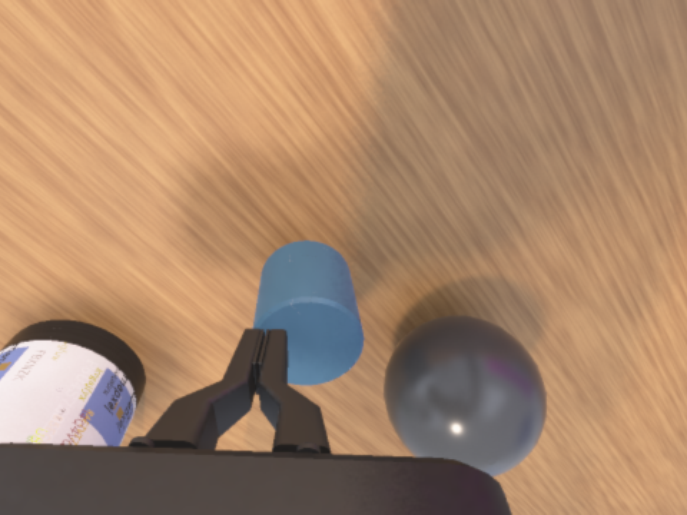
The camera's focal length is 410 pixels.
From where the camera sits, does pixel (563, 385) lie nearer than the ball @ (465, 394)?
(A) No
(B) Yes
(A)
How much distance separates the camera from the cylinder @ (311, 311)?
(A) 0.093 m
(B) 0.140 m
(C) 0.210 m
(B)
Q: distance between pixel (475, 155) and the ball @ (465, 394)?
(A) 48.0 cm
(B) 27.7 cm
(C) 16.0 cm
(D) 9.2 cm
(D)
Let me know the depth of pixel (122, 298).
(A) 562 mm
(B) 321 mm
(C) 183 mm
(C)
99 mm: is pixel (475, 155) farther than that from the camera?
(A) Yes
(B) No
(A)
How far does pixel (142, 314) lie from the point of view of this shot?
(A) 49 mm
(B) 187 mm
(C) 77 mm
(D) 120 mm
(B)
